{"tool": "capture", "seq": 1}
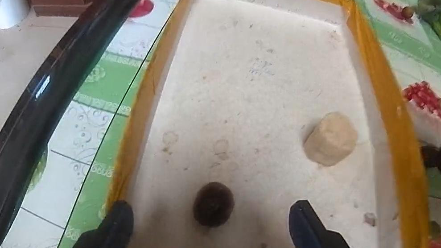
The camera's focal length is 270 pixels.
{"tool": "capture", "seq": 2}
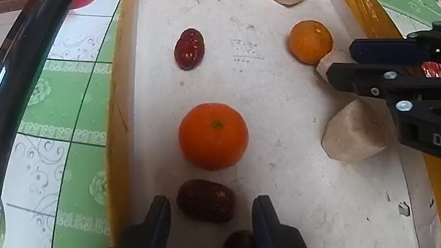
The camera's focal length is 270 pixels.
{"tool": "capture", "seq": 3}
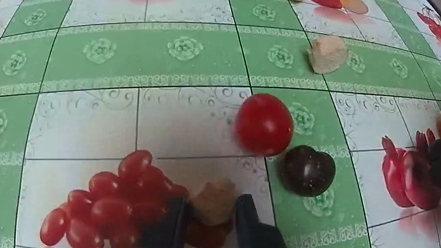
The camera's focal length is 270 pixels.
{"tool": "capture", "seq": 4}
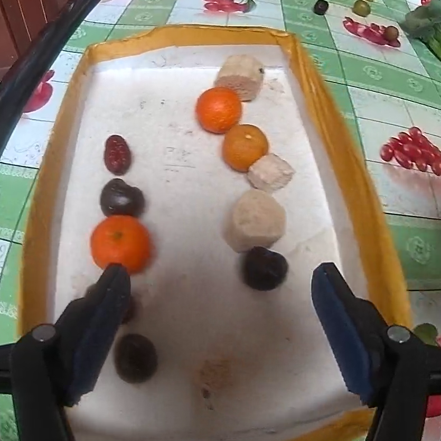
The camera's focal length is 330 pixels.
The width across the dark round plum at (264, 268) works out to 28 millimeters.
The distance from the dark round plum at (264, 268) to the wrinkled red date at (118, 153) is 120 millimeters.
